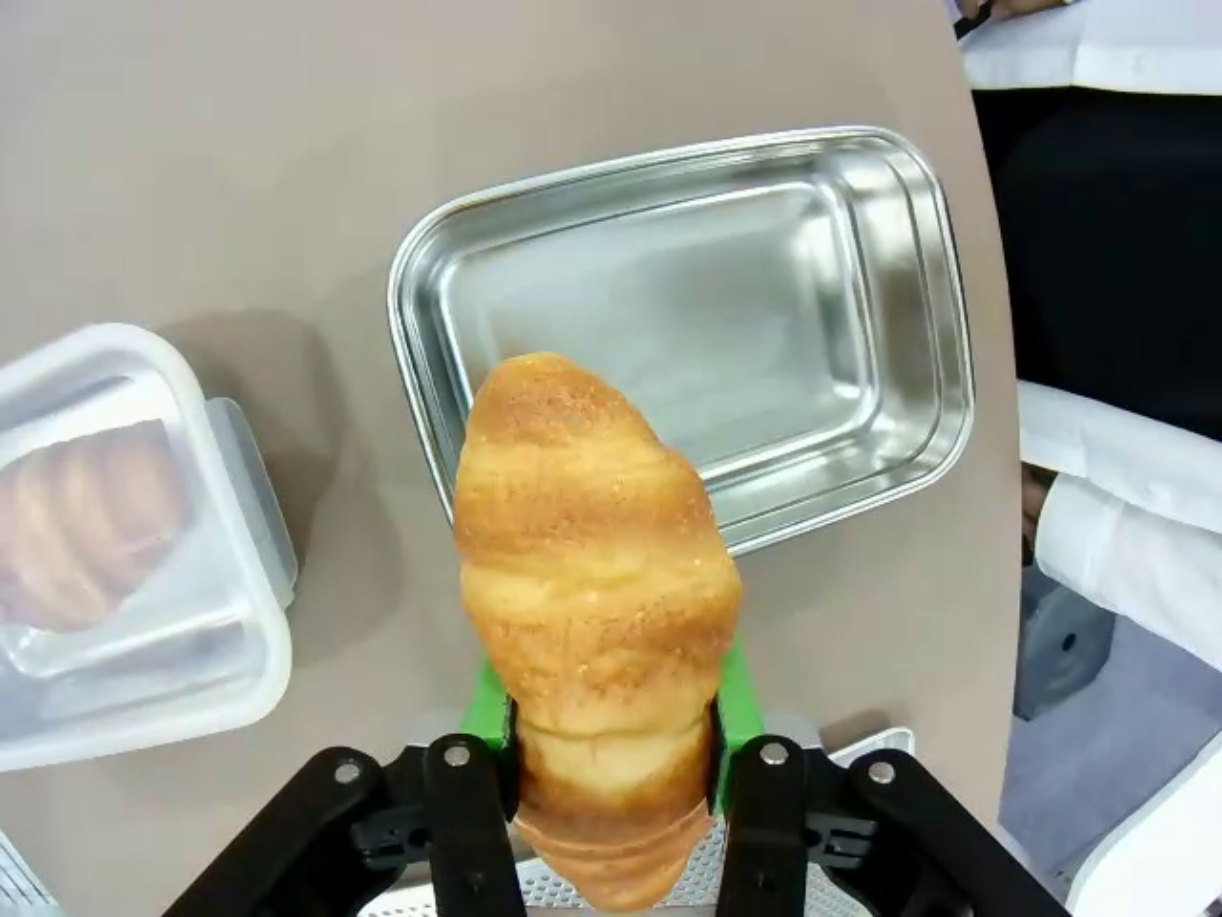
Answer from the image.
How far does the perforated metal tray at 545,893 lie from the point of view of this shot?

0.310 meters

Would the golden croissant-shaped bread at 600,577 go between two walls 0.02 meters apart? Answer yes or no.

no

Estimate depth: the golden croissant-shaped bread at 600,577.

0.110 meters

